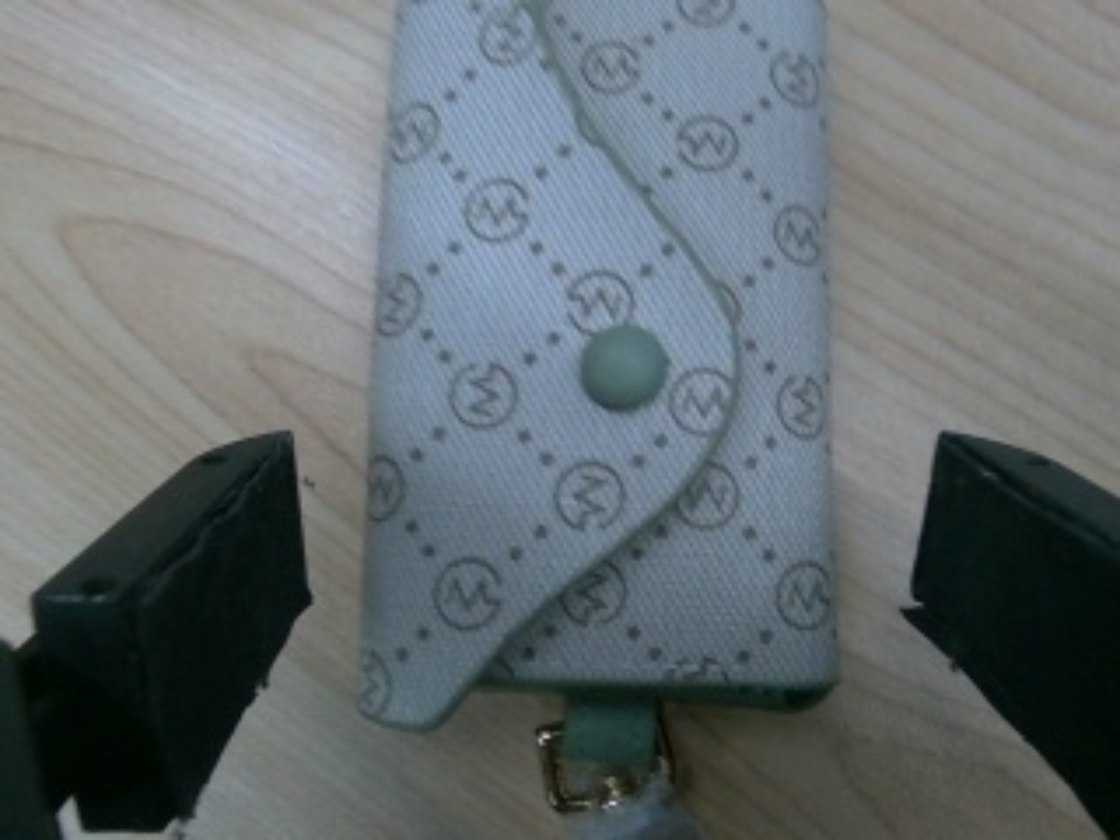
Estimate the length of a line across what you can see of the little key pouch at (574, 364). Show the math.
Actual size ≈ 6.0 cm
Edges: (372, 364), (827, 364)
Apparent size = 827 − 372 = 455 px
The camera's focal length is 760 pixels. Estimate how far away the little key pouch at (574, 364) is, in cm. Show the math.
Distance from the camera = focal length × actual size ÷ apparent size = 760 × 6.0 ÷ 455 = 10.0 cm
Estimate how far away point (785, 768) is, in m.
0.11
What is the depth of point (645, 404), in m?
0.09
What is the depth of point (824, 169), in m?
0.11
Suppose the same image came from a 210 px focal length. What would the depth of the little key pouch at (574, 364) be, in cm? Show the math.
Distance from the camera = focal length × actual size ÷ apparent size = 210 × 6.0 ÷ 455 = 2.8 cm
